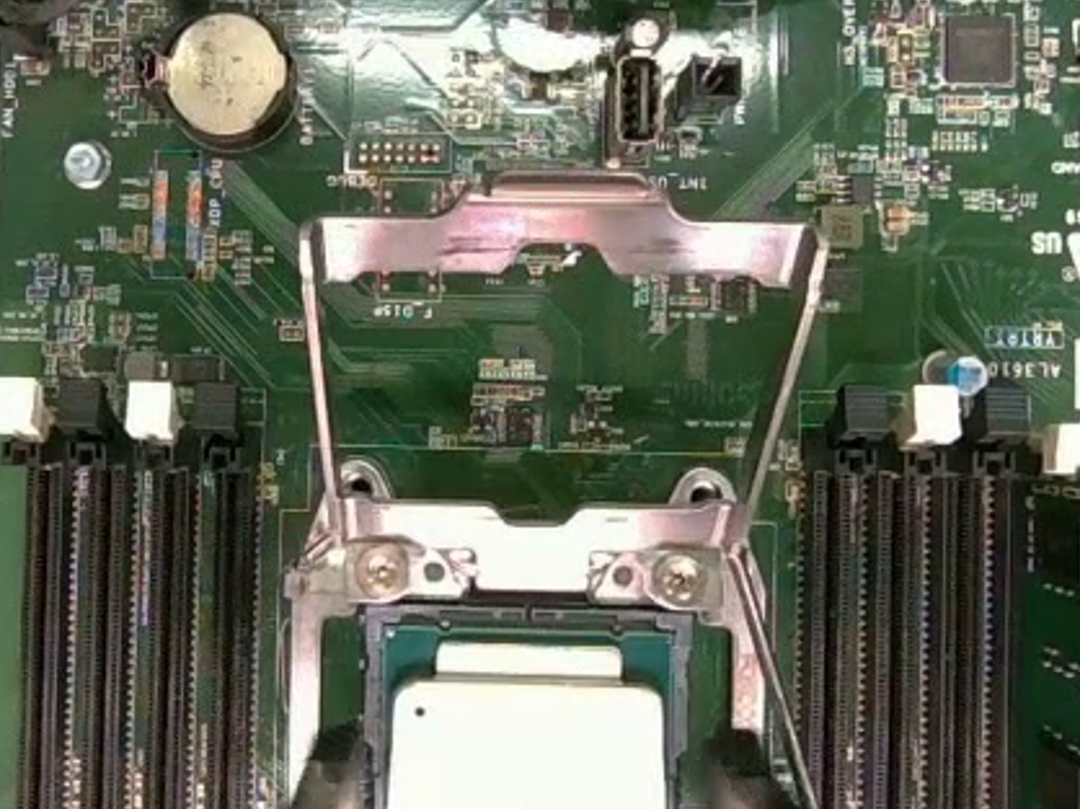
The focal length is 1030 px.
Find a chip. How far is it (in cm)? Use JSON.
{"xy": [977, 42], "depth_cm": 16.6}
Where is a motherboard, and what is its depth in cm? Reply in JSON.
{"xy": [365, 360], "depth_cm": 16.7}
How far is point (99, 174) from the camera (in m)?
0.17
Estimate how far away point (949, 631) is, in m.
0.16
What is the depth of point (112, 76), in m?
0.17
